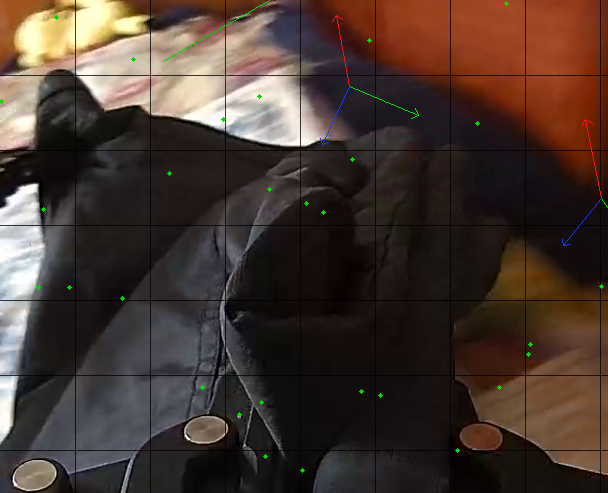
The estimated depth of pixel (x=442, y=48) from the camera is 73 cm.
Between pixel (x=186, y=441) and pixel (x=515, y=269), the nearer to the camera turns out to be pixel (x=186, y=441).
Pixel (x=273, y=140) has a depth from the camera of 66 cm.
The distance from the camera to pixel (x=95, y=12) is 167 cm.
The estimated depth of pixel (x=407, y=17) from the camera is 85 cm.
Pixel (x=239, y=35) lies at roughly 149 cm from the camera.
